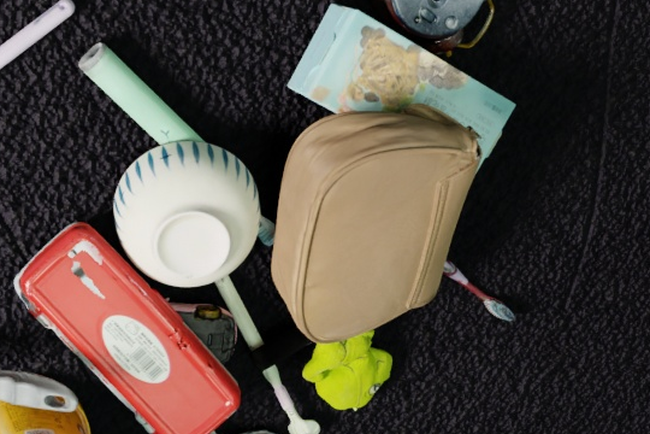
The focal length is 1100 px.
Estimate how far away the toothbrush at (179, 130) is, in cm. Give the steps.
Opposite edges: (87, 50), (274, 230)
Real size parallel to the image plane ≈ 20.5 cm
Size in pixels = √((274 − 87)² + (230 − 50)²) = 260 px
Depth = focal length × real size / size in pixels = 1100 × 20.5 / 260 = 86.7 cm
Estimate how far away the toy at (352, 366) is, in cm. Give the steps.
Opposite edges: (312, 384), (372, 331)
Real size parallel to the image plane ≈ 7.0 cm
Size in pixels = √((372 − 312)² + (384 − 331)²) = 80 px
Depth = focal length × real size / size in pixels = 1100 × 7.0 / 80 = 96.2 cm
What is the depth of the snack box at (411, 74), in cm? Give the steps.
Opposite edges: (309, 41), (497, 143)
Real size parallel to the image plane ≈ 17.2 cm
Size in pixels = √((497 − 309)² + (143 − 41)²) = 214 px
Depth = focal length × real size / size in pixels = 1100 × 17.2 / 214 = 88.4 cm
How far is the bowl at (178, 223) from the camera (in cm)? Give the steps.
Opposite edges: (113, 214), (261, 214)
Real size parallel to the image plane ≈ 11.5 cm
Size in pixels = 261 − 113 = 148 px
Depth = focal length × real size / size in pixels = 1100 × 11.5 / 148 = 85.5 cm
